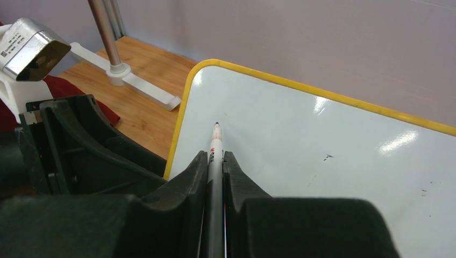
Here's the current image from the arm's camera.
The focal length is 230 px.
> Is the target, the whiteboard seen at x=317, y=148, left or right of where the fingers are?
Right
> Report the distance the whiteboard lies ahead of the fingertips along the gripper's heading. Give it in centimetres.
3 cm
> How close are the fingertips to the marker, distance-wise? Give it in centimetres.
7 cm
